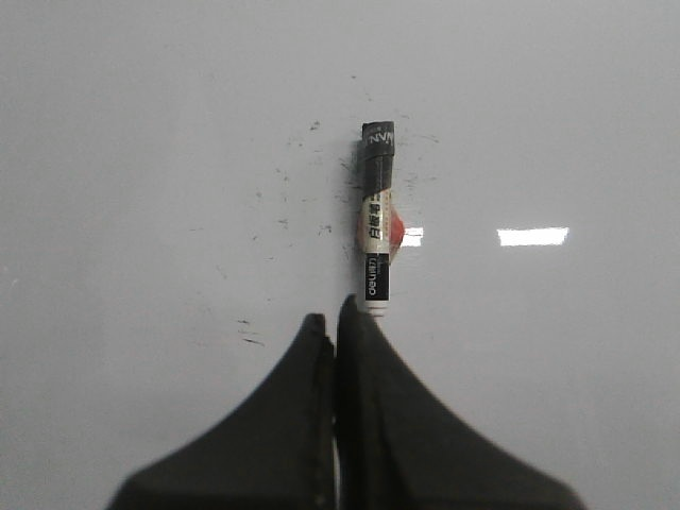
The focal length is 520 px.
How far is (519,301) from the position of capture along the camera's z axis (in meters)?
0.33

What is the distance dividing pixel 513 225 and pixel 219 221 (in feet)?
0.62

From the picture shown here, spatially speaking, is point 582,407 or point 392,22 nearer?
point 582,407

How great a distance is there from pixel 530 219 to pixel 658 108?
0.11m

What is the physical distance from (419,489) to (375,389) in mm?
27

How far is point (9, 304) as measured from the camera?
334 millimetres

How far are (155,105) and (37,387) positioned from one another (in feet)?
0.63

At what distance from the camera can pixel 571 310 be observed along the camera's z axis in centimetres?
32.7

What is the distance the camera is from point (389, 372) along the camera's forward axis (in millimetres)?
88

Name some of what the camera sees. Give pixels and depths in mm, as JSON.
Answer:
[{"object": "marker", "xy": [377, 217], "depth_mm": 309}]

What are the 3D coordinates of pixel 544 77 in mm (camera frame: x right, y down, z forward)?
(133, -101, 342)

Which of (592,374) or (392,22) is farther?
(392,22)

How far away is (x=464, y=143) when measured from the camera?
33.9 cm

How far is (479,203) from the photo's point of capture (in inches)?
13.19

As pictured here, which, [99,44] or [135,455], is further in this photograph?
[99,44]

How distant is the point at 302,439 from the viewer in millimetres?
66

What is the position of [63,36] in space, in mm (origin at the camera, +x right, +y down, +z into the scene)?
(-185, -130, 350)

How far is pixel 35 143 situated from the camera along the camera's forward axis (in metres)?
0.34
